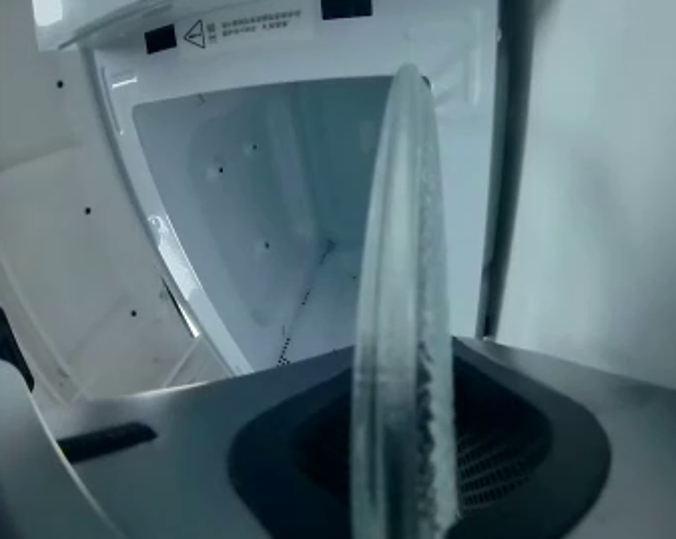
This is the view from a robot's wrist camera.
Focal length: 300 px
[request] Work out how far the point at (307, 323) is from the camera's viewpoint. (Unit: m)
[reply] 0.401
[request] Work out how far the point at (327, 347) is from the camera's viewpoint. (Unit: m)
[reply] 0.376
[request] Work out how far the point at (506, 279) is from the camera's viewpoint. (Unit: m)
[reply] 0.186
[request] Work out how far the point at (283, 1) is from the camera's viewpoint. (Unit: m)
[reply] 0.102
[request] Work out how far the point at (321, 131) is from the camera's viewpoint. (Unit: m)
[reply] 0.405
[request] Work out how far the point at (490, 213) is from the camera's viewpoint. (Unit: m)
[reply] 0.149
